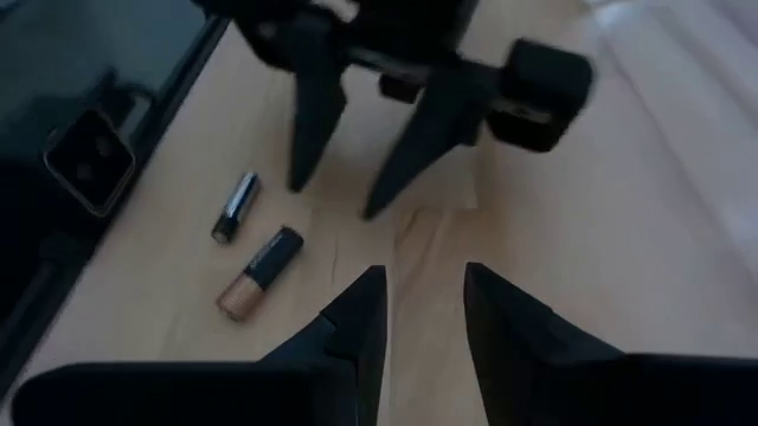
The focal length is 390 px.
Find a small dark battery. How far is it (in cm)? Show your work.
Location: (241, 200)
Opposite edges: (218, 241), (255, 174)
Size in the image = sqrt((255 - 218)^2 + (241 - 174)^2) = 77 px
True size ≈ 4.2 cm
Distance = focal length * true size / size in the image = 390 * 4.2 / 77 = 21.3 cm
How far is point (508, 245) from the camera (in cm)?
20.3
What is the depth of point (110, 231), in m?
0.195
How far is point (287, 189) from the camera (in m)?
0.219
